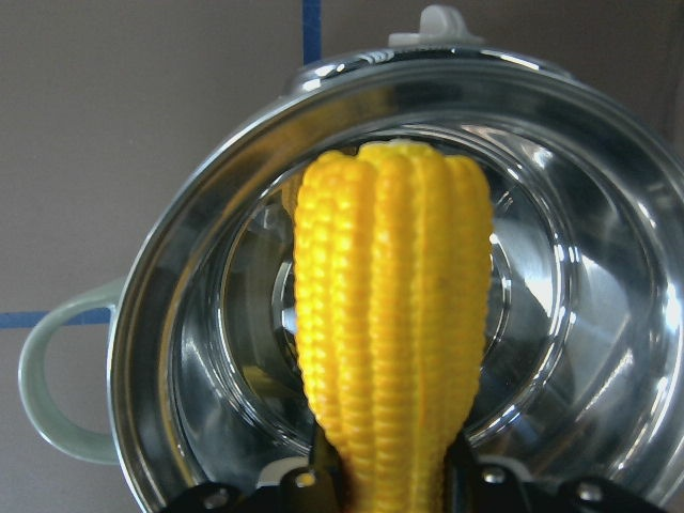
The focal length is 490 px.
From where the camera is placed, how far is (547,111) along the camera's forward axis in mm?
171

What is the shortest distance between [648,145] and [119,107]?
0.26 metres

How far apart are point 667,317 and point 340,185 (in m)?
0.17

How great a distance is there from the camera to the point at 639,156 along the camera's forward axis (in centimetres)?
17.8

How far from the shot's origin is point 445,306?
0.11m

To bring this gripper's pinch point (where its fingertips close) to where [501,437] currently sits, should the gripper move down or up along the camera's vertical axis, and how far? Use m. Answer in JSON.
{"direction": "down", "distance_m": 0.046}

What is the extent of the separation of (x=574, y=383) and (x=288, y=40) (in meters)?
0.24

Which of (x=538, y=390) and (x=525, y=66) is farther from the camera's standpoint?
(x=538, y=390)

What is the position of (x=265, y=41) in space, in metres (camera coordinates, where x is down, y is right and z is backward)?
(-0.119, -0.045, -0.273)

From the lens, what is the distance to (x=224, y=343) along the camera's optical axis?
0.25 metres

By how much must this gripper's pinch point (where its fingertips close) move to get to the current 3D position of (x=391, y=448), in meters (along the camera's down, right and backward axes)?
(-0.012, -0.001, 0.042)

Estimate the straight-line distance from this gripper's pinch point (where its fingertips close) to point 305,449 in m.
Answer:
0.12

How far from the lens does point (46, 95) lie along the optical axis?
0.884 ft

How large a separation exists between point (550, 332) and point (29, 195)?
0.31m

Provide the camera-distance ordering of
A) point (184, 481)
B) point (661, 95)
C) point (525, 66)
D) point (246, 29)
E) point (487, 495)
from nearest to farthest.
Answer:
1. point (487, 495)
2. point (525, 66)
3. point (184, 481)
4. point (246, 29)
5. point (661, 95)

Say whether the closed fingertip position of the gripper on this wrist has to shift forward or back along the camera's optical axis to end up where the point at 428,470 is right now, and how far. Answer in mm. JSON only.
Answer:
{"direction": "back", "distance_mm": 37}

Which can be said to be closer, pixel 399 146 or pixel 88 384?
pixel 399 146

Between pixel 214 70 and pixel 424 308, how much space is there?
0.22m

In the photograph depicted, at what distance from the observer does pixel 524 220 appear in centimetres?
26.6

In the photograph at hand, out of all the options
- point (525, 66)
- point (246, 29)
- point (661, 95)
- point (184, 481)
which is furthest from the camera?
point (661, 95)

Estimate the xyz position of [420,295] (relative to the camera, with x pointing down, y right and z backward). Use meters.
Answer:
(0.009, 0.017, -0.111)

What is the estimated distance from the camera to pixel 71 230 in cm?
29.0

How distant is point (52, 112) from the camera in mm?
272

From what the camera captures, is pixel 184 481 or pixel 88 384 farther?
pixel 88 384

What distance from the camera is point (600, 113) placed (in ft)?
0.56

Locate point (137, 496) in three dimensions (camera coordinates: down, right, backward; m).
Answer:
(0.088, -0.077, -0.181)

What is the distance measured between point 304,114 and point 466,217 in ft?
0.23
